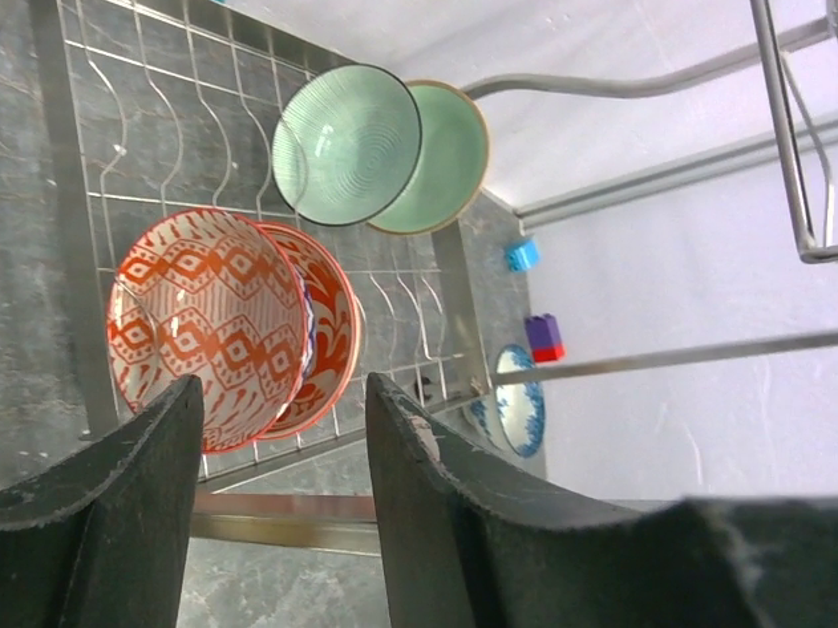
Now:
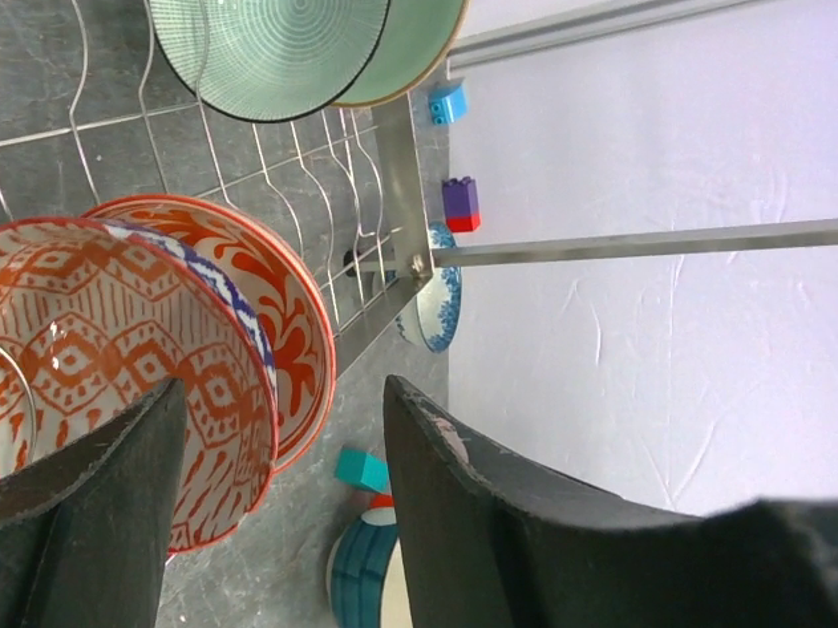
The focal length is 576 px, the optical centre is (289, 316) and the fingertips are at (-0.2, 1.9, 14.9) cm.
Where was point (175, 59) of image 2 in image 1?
[284, 190]
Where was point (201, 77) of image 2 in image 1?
[299, 201]
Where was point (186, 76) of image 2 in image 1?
[289, 200]
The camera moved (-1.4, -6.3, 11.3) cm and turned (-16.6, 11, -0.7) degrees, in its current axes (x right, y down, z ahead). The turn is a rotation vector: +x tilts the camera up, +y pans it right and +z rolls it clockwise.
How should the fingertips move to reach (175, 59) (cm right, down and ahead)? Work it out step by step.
Same point in image 1: (284, 190)
Lens distortion: too large to triangulate
Depth by eye: about 27.2 cm
Right of the camera: about -5.4 cm
Down from the camera: about -12.3 cm
Offset = (right, down, depth) - fingertips = (-5.4, -12.3, 27.2) - (-0.2, 1.9, 14.9) = (-5.2, -14.2, 12.3) cm
Between the fingers? no
